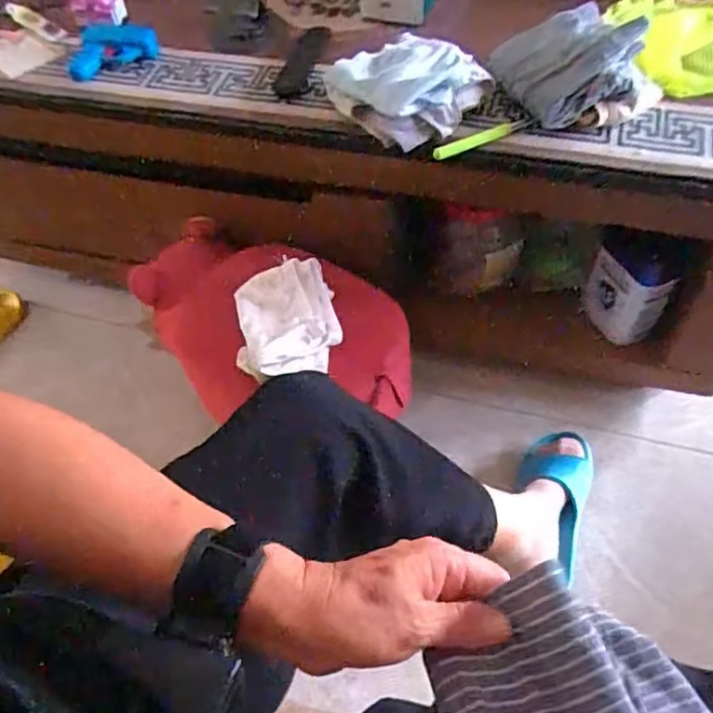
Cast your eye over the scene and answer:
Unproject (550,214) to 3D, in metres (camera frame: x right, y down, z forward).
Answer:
(0.249, -0.178, 0.817)

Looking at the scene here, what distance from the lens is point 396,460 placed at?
610 mm

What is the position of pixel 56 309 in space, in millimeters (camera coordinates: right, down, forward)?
(-570, -85, 1196)

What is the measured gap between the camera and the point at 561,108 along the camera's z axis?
0.70 metres

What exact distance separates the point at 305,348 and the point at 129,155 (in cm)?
39.6

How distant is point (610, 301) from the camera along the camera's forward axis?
885 millimetres

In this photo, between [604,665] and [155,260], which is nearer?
[604,665]

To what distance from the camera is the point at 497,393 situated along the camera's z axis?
3.277 ft

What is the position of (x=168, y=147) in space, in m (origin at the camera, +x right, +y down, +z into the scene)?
(-0.250, -0.273, 0.854)

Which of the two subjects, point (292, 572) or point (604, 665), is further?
point (292, 572)

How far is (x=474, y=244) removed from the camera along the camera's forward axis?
2.920ft

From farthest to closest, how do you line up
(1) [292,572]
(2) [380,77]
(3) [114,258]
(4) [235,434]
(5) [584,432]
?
(3) [114,258] > (5) [584,432] > (2) [380,77] > (4) [235,434] > (1) [292,572]

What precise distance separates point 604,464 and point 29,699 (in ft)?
2.68

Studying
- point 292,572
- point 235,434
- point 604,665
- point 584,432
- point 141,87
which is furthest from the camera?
point 584,432

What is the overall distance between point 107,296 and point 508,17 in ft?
2.76

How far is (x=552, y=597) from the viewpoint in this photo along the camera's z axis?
295 millimetres

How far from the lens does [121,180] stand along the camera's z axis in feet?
3.06

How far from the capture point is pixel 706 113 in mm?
730

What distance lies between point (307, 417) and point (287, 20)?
2.043ft

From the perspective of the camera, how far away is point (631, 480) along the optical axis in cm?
89.1

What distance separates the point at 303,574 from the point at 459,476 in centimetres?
39.4

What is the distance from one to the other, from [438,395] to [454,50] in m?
0.50

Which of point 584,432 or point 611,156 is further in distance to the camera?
point 584,432
